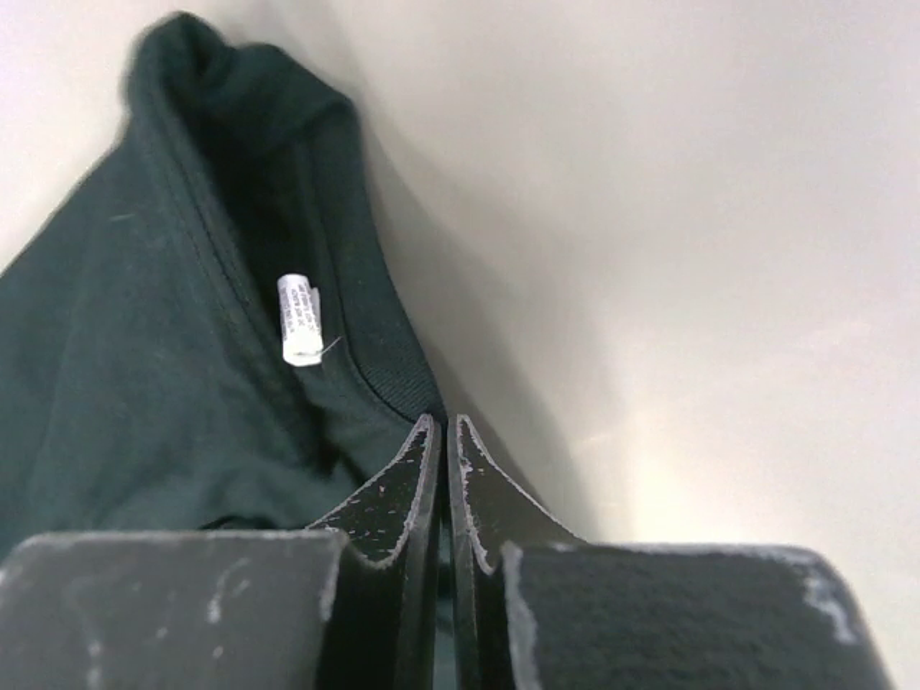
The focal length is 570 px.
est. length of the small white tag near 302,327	0.027 m.
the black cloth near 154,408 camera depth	0.197 m.
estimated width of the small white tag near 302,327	0.011 m.
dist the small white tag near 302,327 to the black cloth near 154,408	0.074 m.
